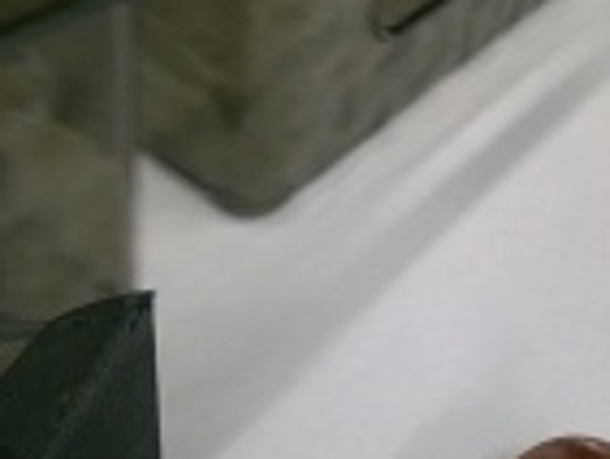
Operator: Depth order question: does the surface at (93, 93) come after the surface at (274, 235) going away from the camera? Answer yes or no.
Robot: no
